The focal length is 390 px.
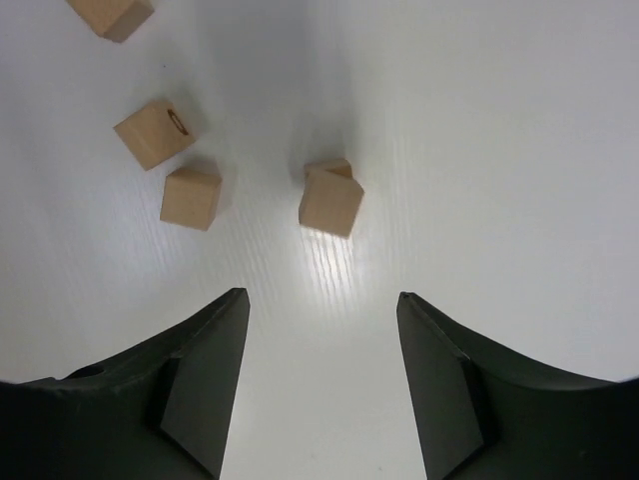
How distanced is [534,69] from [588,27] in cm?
4.0

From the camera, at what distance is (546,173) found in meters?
0.283

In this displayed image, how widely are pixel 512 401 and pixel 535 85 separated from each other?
26.5 cm

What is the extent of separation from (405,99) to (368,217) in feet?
0.272

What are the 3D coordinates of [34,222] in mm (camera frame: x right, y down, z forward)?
(-199, -15, 264)

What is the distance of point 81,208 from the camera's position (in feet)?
0.866

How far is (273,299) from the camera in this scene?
30.0 centimetres

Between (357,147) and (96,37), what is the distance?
0.564 ft

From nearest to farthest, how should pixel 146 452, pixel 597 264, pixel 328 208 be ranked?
1. pixel 146 452
2. pixel 328 208
3. pixel 597 264

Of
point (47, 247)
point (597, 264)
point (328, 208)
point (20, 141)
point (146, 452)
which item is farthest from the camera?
point (597, 264)

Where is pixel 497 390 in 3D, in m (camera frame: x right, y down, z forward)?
(0.028, 0.024, 0.064)

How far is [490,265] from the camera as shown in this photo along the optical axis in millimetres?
305

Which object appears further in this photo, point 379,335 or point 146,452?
point 379,335

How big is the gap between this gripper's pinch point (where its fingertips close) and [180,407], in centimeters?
7.2

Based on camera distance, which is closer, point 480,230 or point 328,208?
point 328,208

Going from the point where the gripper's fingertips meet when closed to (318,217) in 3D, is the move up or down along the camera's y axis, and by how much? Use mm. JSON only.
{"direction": "up", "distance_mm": 37}

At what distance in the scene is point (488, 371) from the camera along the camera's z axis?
0.074m

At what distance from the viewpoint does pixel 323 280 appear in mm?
298

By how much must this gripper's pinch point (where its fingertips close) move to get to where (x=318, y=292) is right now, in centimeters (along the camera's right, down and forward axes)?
(-0.4, 1.5, 15.2)

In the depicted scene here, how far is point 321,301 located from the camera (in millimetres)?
304

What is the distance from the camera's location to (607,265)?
0.313m

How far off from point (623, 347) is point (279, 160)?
338 mm

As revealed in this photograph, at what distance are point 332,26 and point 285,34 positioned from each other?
0.030m

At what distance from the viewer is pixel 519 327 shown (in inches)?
12.88

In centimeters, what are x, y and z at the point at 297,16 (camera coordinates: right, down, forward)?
(-1.8, -13.8, 23.6)

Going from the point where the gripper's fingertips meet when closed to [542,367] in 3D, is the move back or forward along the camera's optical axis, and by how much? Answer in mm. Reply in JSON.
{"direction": "back", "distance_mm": 70}
